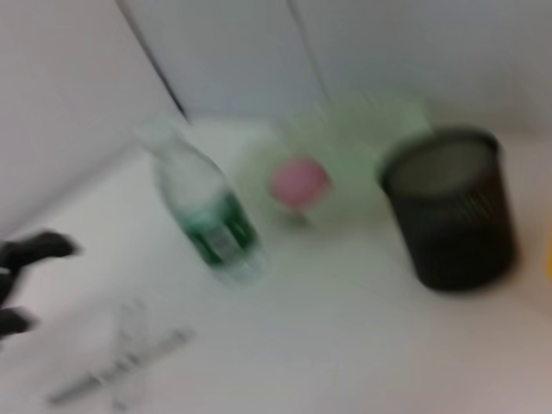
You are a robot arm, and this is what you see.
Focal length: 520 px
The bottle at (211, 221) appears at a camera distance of 469 millimetres.
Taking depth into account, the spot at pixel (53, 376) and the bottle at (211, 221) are 226 millimetres apart.
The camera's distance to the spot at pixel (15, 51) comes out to 796 millimetres.
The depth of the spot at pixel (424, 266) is 395 millimetres.
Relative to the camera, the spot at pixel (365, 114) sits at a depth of 614 millimetres.
